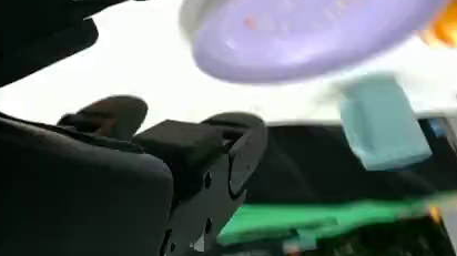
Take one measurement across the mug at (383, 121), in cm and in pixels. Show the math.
Actual span: about 8.7 cm
Edge pixels: (346, 139), (411, 109)
Span in the image = sqrt((411 - 346)^2 + (139 - 109)^2) = 72 px
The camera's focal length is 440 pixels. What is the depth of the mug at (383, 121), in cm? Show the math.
Distance from the camera = focal length * actual span / span in the image = 440 * 8.7 / 72 = 53.2 cm
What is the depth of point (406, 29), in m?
0.372
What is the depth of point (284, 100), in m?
0.528
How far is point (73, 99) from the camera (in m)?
0.428
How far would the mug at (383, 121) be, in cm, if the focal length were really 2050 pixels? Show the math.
Distance from the camera = focal length * actual span / span in the image = 2050 * 8.7 / 72 = 247.7 cm
